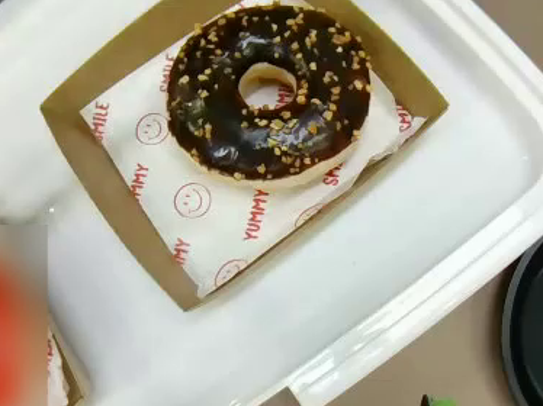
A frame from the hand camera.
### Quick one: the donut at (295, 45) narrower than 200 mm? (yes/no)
yes

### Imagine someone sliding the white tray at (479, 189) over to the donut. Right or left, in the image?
left

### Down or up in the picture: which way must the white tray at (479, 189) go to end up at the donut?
up

